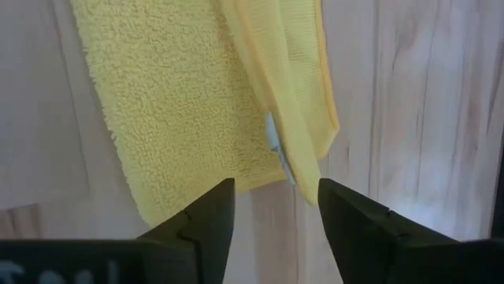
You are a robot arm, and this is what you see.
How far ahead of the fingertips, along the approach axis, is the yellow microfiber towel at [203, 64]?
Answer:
5.2 centimetres
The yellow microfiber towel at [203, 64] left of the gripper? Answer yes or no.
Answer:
yes
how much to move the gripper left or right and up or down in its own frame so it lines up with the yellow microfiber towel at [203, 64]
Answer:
left 3.9 centimetres and up 4.7 centimetres
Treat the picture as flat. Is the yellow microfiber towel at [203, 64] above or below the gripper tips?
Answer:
above
